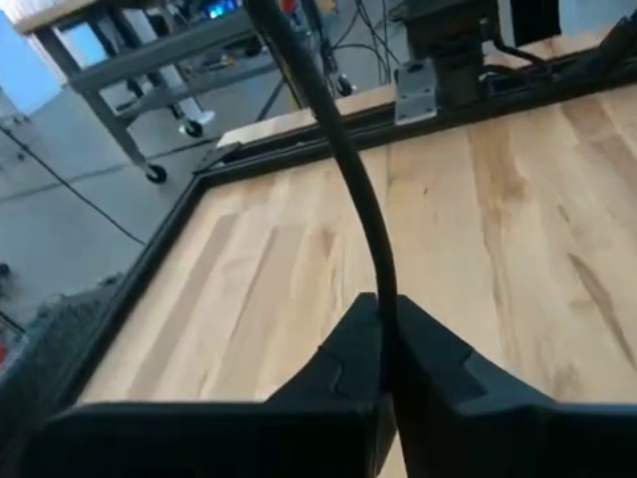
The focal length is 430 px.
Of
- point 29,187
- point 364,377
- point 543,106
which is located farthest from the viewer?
point 29,187

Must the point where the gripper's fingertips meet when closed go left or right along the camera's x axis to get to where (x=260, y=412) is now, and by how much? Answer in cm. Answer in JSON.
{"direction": "left", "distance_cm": 2.2}

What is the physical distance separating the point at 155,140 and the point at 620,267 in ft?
11.17

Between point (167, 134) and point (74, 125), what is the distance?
4.864 feet

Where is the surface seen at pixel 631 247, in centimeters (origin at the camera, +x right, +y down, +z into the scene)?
(21.9, 0.6, 28.4)

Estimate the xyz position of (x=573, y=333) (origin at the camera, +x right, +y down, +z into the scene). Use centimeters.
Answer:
(16.0, 5.9, 25.7)

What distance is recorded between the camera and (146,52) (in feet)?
7.23

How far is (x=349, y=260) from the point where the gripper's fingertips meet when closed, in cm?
28.1

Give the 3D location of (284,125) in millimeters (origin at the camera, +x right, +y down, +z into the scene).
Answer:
(-52, -177, 678)

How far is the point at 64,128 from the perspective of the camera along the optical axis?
4282mm

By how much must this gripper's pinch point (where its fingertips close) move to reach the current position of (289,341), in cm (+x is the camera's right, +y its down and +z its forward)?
(-4.0, 6.2, 23.7)

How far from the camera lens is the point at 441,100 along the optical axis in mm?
495

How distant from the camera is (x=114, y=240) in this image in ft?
7.49

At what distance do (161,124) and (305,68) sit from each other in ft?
12.57

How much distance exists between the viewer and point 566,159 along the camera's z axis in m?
0.38

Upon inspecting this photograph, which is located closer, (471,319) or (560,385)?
(560,385)

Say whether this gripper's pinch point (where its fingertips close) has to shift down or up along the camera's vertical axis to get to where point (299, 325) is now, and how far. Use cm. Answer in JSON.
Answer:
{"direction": "down", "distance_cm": 5.1}

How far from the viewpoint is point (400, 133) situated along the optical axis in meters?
0.51

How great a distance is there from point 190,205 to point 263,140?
14.1 centimetres

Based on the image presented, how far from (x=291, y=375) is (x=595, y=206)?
270mm

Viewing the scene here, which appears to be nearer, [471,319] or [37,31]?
[471,319]

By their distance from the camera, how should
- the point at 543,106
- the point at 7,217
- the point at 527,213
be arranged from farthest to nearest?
the point at 7,217 → the point at 543,106 → the point at 527,213

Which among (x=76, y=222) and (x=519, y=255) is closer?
(x=519, y=255)

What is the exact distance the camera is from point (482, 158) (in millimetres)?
426

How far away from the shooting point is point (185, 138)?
305.4cm

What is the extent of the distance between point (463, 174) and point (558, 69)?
18.1 cm

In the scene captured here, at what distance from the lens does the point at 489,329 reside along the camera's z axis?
28.3 centimetres
